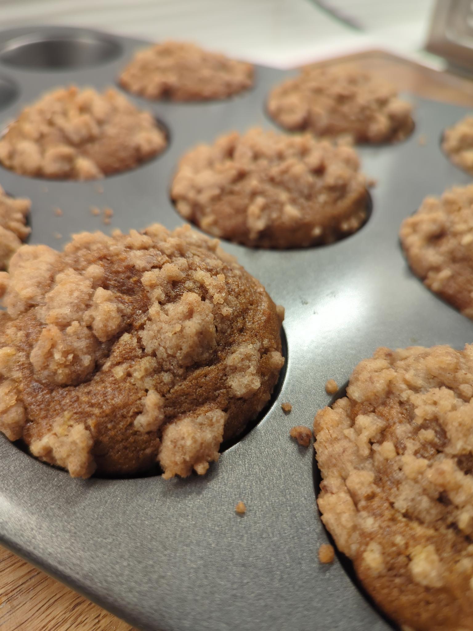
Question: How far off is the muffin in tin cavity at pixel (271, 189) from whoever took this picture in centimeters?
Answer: 23.8 cm

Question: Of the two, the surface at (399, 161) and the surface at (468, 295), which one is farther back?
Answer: the surface at (399, 161)

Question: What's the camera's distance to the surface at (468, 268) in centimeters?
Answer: 22.2 cm

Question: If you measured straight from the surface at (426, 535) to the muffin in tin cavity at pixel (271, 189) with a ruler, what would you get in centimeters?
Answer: 12.6 cm

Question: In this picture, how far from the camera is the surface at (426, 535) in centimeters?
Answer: 16.6 cm

